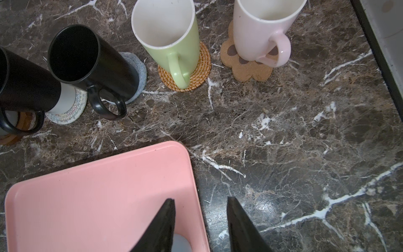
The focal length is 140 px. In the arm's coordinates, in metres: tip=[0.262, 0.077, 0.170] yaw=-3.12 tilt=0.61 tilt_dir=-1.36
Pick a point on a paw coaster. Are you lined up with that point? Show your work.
Paw coaster: pixel (246, 68)
Going straight down, the gripper lands at: (213, 168)
Offset right in the picture ≈ 0.061 m
Offset up in the picture ≈ 0.172 m
Picture right, in the arm's axes = (cos(yaw), sin(yaw)) = (cos(-3.12), sin(-3.12)) = (-1.000, -0.022)
Picture up, in the arm's axes = (-sin(yaw), cos(yaw)) = (0.022, -1.000)
Move = offset right × picture right + offset up × picture up = 0.061 × (-1.000, -0.022) + 0.172 × (0.022, -1.000) = (-0.057, -0.173) m
Target = tip + move = (0.262, 0.077) + (-0.057, -0.173) = (0.205, -0.096) m
Distance to move = √((-0.057)² + (-0.173)²) = 0.182 m
Lined up (within 0.02 m)? 0.182 ≥ 0.02, so no
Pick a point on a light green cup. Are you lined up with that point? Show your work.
Light green cup: pixel (172, 33)
Going straight down, the gripper lands at: (213, 168)
Offset right in the picture ≈ -0.066 m
Offset up in the picture ≈ 0.214 m
Picture right, in the arm's axes = (cos(yaw), sin(yaw)) = (cos(-3.12), sin(-3.12)) = (-1.000, -0.022)
Picture up, in the arm's axes = (-sin(yaw), cos(yaw)) = (0.022, -1.000)
Move = offset right × picture right + offset up × picture up = -0.066 × (-1.000, -0.022) + 0.214 × (0.022, -1.000) = (0.071, -0.213) m
Target = tip + move = (0.262, 0.077) + (0.071, -0.213) = (0.333, -0.136) m
Distance to move = √(0.071² + (-0.213)²) = 0.225 m
Lined up (within 0.02 m)? 0.225 ≥ 0.02, so no
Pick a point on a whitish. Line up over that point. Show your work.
Whitish: pixel (69, 108)
Going straight down, the gripper lands at: (213, 168)
Offset right in the picture ≈ -0.296 m
Offset up in the picture ≈ 0.106 m
Picture right, in the arm's axes = (cos(yaw), sin(yaw)) = (cos(-3.12), sin(-3.12)) = (-1.000, -0.022)
Picture up, in the arm's axes = (-sin(yaw), cos(yaw)) = (0.022, -1.000)
Move = offset right × picture right + offset up × picture up = -0.296 × (-1.000, -0.022) + 0.106 × (0.022, -1.000) = (0.298, -0.099) m
Target = tip + move = (0.262, 0.077) + (0.298, -0.099) = (0.560, -0.022) m
Distance to move = √(0.298² + (-0.099)²) = 0.314 m
Lined up already (within 0.02 m)? 0.314 ≥ 0.02, so no
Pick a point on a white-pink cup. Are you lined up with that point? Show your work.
White-pink cup: pixel (261, 28)
Going straight down, the gripper lands at: (213, 168)
Offset right in the picture ≈ 0.062 m
Offset up in the picture ≈ 0.167 m
Picture right, in the arm's axes = (cos(yaw), sin(yaw)) = (cos(-3.12), sin(-3.12)) = (-1.000, -0.022)
Picture up, in the arm's axes = (-sin(yaw), cos(yaw)) = (0.022, -1.000)
Move = offset right × picture right + offset up × picture up = 0.062 × (-1.000, -0.022) + 0.167 × (0.022, -1.000) = (-0.058, -0.168) m
Target = tip + move = (0.262, 0.077) + (-0.058, -0.168) = (0.204, -0.091) m
Distance to move = √((-0.058)² + (-0.168)²) = 0.178 m
Lined up (within 0.02 m)? 0.178 ≥ 0.02, so no
